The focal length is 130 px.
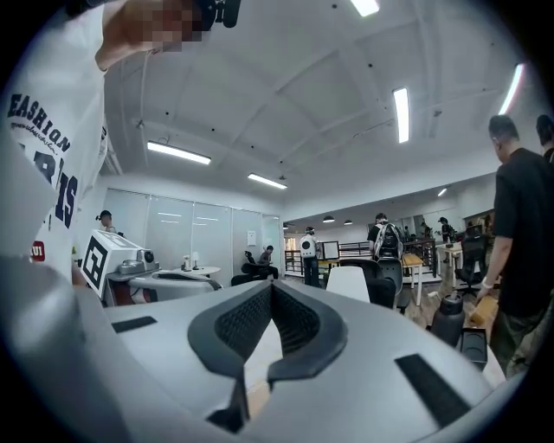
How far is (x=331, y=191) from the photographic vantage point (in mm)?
3730

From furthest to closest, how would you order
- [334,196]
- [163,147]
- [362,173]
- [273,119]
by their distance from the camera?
[334,196]
[362,173]
[273,119]
[163,147]

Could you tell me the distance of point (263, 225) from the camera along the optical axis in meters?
4.481

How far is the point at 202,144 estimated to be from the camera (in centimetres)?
272.8

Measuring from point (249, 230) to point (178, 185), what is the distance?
239.3cm

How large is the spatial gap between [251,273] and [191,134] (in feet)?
10.557

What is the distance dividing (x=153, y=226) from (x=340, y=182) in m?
4.990

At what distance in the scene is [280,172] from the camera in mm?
4211

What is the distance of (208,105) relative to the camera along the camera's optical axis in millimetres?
1873

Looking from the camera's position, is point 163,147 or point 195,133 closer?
point 163,147

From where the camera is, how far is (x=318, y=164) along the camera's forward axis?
3.884 metres

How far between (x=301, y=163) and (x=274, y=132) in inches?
56.94

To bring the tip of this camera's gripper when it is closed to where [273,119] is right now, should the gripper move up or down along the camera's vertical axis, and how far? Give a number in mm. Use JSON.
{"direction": "up", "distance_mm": 2149}

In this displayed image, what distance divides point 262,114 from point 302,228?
4781mm

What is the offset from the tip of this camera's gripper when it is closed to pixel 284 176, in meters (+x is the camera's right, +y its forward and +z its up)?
(0.242, 2.972, 1.064)

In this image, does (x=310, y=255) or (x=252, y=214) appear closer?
(x=310, y=255)

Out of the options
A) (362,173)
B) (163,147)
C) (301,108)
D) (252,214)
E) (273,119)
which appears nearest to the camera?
(163,147)

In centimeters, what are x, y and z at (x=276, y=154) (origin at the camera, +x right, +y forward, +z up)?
(5.4, 345.6, 180.4)

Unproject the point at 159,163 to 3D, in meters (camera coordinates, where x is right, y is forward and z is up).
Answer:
(-2.913, 2.537, 1.388)

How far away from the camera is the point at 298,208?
15.292 ft

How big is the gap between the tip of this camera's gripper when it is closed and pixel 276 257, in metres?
4.732

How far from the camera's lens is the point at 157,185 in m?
2.500

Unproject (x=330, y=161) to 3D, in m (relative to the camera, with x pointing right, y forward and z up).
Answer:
(1.708, 3.658, 1.762)

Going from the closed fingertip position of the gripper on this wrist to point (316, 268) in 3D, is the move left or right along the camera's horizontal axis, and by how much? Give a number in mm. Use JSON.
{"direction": "right", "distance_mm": 903}

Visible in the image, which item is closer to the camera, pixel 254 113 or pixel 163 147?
pixel 163 147

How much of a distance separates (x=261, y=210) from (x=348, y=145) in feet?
10.914

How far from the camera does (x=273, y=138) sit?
9.472 ft
